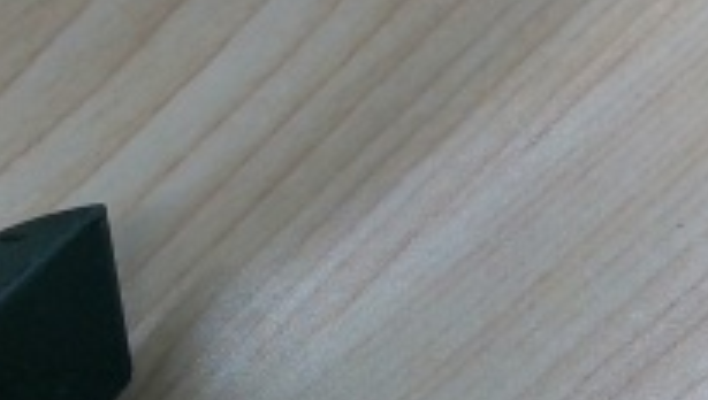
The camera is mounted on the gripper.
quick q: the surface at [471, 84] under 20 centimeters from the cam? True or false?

true

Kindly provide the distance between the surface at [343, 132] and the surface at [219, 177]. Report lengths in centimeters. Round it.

Just about 2 centimeters.

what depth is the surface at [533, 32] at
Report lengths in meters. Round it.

Close to 0.12 meters.

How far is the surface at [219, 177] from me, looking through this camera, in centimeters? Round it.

About 12 centimeters from the camera.

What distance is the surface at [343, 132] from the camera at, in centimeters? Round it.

12 centimeters.

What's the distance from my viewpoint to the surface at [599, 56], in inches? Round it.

Close to 5 inches.

